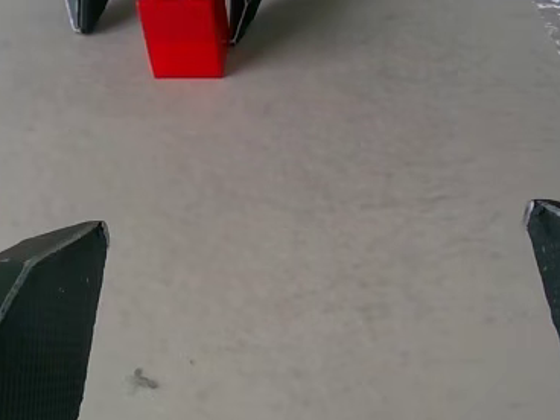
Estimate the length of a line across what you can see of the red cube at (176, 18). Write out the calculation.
Physical span ≈ 3.5 cm
Endpoints: (140, 18), (225, 18)
Span in the image = 225 - 140 = 85 px
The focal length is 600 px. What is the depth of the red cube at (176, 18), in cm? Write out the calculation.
Depth = focal length × physical span / span in the image = 600 × 3.5 / 85 = 24.7 cm
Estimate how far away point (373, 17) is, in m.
0.280
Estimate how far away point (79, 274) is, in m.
0.090
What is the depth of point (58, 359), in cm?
8.0
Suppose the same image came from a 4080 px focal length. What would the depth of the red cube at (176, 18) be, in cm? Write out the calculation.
Depth = focal length × physical span / span in the image = 4080 × 3.5 / 85 = 168.0 cm
